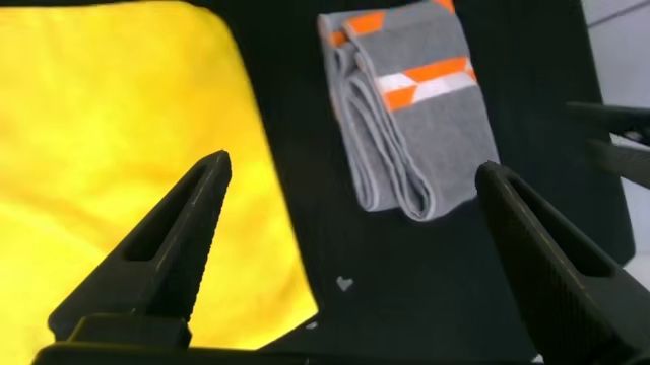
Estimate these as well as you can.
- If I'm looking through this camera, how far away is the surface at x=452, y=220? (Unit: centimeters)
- 37.0 centimeters.
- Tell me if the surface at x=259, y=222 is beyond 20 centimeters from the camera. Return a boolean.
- True
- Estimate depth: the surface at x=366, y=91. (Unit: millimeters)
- 283 millimeters.
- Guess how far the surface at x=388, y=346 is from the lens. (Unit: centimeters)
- 31.8 centimeters.
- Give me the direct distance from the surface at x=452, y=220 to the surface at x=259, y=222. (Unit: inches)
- 8.9 inches.
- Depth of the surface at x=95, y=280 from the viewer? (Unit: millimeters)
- 70 millimeters.
